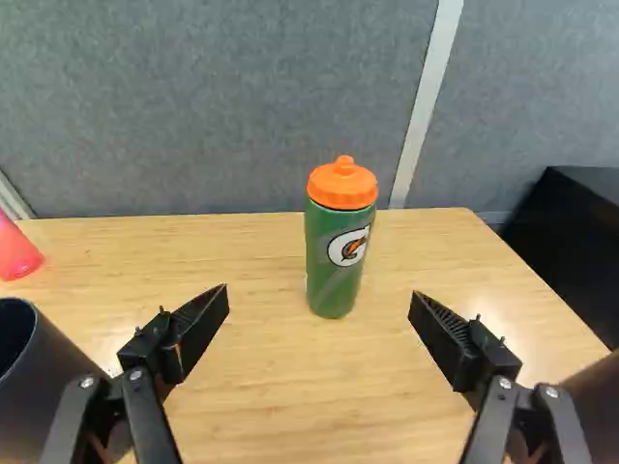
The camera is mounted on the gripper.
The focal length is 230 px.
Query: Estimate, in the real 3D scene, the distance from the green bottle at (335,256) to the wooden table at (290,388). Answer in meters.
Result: ~0.163 meters
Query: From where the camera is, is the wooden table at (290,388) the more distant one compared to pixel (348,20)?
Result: no
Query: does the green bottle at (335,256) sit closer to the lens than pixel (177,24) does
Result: yes
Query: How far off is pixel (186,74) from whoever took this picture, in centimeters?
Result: ~37.8 centimeters
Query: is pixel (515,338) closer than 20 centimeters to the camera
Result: no
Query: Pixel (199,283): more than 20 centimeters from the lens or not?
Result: yes
